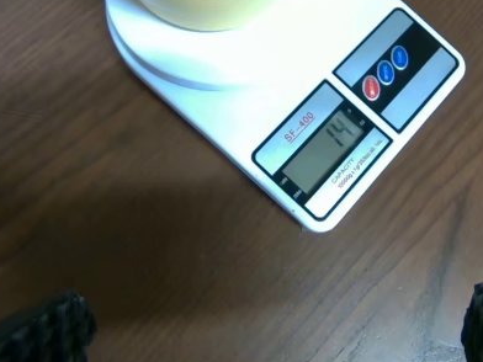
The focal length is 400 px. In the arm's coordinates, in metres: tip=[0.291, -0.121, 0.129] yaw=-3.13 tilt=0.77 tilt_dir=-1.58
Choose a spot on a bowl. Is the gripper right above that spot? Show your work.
Bowl: at (211, 11)
Where the gripper would land: (273, 308)
Gap right in the image ≈ -0.035 m
Gap up in the image ≈ 0.147 m
Image right, in the arm's axes = (cos(yaw), sin(yaw)) = (cos(-3.13), sin(-3.13)) = (-1.000, -0.012)
Image up, in the arm's axes = (-sin(yaw), cos(yaw)) = (0.012, -1.000)
Move = gap right * image right + gap up * image up = -0.035 * (-1.000, -0.012) + 0.147 * (0.012, -1.000) = (0.037, -0.147) m
Target = tip + move = (0.291, -0.121) + (0.037, -0.147) = (0.328, -0.268) m
Distance to move = sqrt(0.037^2 + (-0.147)^2) = 0.152 m
Lined up (within 0.02 m)? 0.152 >= 0.02, so no
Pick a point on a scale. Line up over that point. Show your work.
Scale: at (309, 89)
Where the gripper would land: (273, 308)
Gap right in the image ≈ 0.019 m
Gap up in the image ≈ 0.124 m
Image right, in the arm's axes = (cos(yaw), sin(yaw)) = (cos(-3.13), sin(-3.13)) = (-1.000, -0.012)
Image up, in the arm's axes = (-sin(yaw), cos(yaw)) = (0.012, -1.000)
Move = gap right * image right + gap up * image up = 0.019 * (-1.000, -0.012) + 0.124 * (0.012, -1.000) = (-0.018, -0.124) m
Target = tip + move = (0.291, -0.121) + (-0.018, -0.124) = (0.273, -0.245) m
Distance to move = sqrt((-0.018)^2 + (-0.124)^2) = 0.125 m
Lined up before moving (within 0.02 m)? 0.125 >= 0.02, so no
